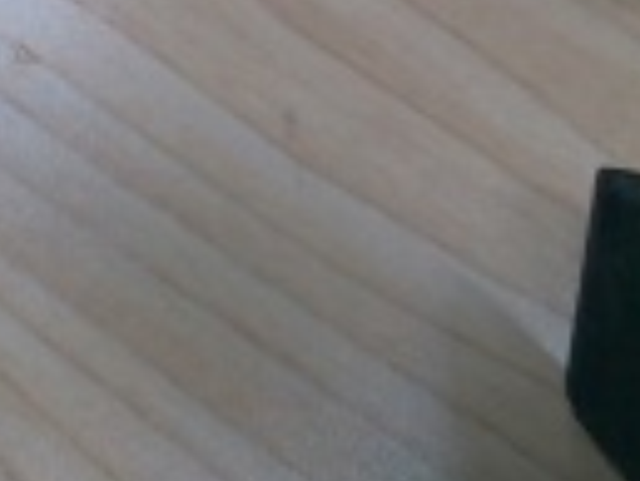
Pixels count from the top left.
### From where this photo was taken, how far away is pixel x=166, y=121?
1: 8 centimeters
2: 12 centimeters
2

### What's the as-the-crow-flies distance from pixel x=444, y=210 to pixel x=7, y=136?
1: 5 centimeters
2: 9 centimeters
1

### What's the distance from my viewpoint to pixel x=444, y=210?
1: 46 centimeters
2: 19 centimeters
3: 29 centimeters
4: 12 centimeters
4

